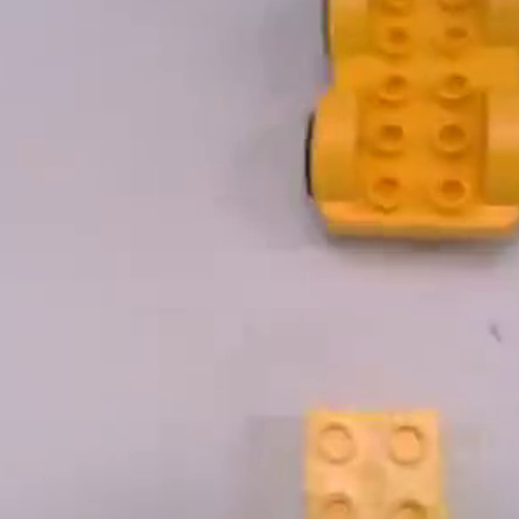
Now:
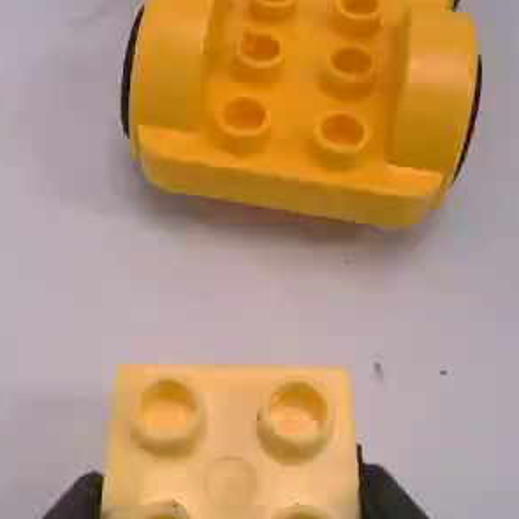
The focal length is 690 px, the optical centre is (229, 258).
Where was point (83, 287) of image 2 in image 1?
[297, 300]
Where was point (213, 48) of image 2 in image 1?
[359, 139]
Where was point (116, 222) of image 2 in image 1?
[310, 253]
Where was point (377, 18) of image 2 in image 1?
[467, 92]
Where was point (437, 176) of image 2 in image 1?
[517, 208]
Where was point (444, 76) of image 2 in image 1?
[514, 147]
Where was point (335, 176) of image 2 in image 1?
[449, 219]
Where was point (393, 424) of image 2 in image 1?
[504, 367]
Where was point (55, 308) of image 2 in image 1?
[283, 315]
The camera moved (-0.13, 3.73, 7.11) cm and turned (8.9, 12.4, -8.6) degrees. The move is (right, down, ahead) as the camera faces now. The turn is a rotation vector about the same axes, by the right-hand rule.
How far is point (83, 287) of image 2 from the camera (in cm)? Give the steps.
In image 1: (297, 300)
Lens distortion: small
Corrected for the turn = (297, 300) rotated by (-8.9, -12.4, 8.6) degrees = (132, 408)
Shift in y = 408 - 287 = 121 px
Pixels from centre = 408 - 258 = 150 px
Depth = (focal length × move down - pixels from centre × move ahead) / shift = (690 × 3.73 - 150 × 7.11) / 121 = (2573.7 - 1066.5) / 121 = 1507.2 / 121 = 12.5 cm
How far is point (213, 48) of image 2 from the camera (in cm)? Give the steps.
In image 1: (359, 139)
Lens distortion: small
Corrected for the turn = (359, 139) rotated by (-8.9, -12.4, 8.6) degrees = (216, 258)
Shift in y = 258 - 48 = 210 px
Pixels from centre = 258 - 258 = 0 px
Depth = (focal length × move down - pixels from centre × move ahead) / shift = (690 × 3.73 - 0 × 7.11) / 210 = (2573.7 - 0) / 210 = 2573.7 / 210 = 12.3 cm
